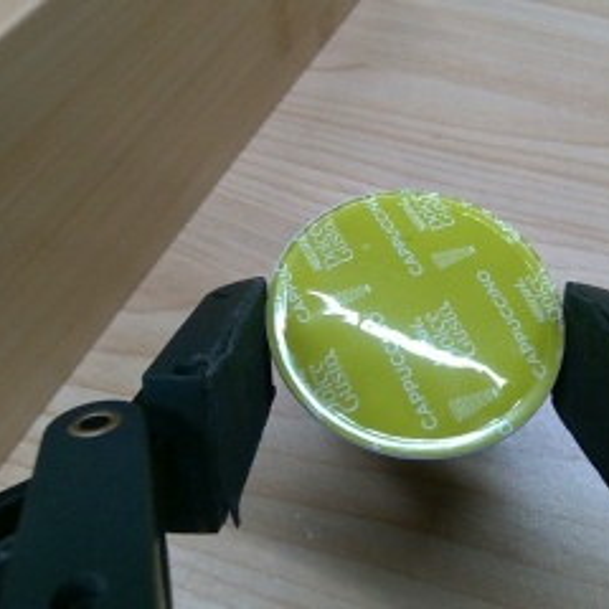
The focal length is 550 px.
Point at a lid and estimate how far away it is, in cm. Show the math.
Position in the image: (412, 315)
Edges: (270, 324), (562, 324)
Span in the image = 562 − 270 = 292 px
Real span ≈ 4.5 cm
Distance = focal length × real span / span in the image = 550 × 4.5 / 292 = 8.5 cm
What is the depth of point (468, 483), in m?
0.129
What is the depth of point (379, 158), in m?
0.175
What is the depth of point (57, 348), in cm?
13.4
